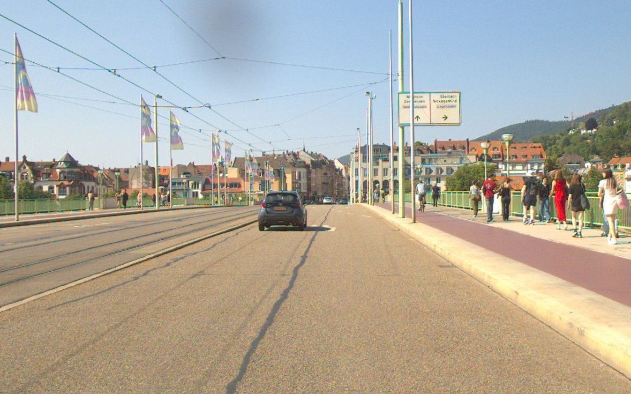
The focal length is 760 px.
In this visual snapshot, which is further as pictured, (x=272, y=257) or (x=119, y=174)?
(x=119, y=174)

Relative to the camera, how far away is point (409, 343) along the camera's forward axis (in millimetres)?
7387

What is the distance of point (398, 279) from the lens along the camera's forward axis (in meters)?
12.5

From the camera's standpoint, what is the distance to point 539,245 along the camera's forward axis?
53.0ft

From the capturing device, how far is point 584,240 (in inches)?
658

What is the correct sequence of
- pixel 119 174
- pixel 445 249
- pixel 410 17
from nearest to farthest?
pixel 445 249
pixel 410 17
pixel 119 174

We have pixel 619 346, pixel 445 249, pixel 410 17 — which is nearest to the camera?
pixel 619 346

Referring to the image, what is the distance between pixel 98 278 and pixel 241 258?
13.3 feet

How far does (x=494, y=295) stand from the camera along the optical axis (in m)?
10.6

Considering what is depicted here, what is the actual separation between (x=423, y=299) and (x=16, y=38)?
38591 mm

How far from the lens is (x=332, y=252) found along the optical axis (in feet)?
58.1

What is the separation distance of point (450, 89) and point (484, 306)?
90.0 feet

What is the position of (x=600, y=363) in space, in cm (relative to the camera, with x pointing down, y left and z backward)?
(135, -243, -635)

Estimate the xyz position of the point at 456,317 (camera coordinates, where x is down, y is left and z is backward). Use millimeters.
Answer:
(1372, -1692, -8994)

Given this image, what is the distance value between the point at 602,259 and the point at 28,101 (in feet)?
123

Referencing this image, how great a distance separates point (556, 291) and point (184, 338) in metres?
4.67

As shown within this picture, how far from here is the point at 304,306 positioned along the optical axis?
9747mm

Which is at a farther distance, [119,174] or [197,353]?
[119,174]

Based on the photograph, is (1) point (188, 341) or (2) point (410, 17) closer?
(1) point (188, 341)

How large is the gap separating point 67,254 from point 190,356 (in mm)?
11679

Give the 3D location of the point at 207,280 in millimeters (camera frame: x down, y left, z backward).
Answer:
(1289, 1733, -12405)

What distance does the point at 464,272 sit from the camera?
13.3m

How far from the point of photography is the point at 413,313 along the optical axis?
9.04m
